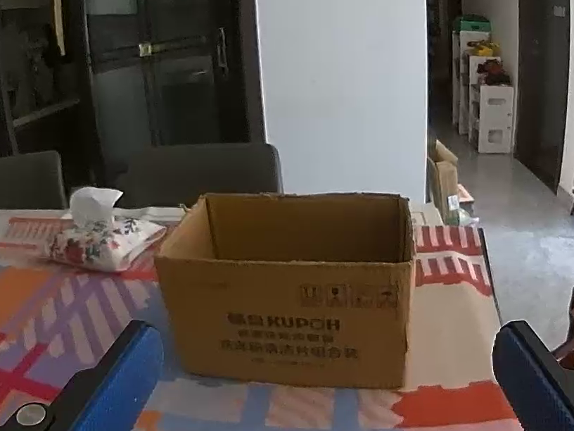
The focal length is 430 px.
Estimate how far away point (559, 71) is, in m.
2.619
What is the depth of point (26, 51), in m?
2.486
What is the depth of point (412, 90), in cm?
151.5
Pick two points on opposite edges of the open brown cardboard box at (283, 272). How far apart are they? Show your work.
True span ≈ 20.7 cm
Opposite edges: (280, 384), (286, 194)
Apparent span = √((286 - 280)² + (384 - 194)²) = 190 px
